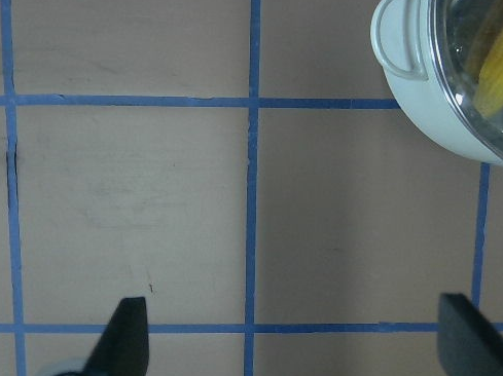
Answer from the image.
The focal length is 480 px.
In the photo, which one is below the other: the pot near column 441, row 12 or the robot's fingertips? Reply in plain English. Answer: The robot's fingertips appear below the pot near column 441, row 12 in the photo.
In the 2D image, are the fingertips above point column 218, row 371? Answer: Yes.
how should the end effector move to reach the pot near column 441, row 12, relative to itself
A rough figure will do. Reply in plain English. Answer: Looks like 12 cm to the right, 13 cm up and 19 cm forward.
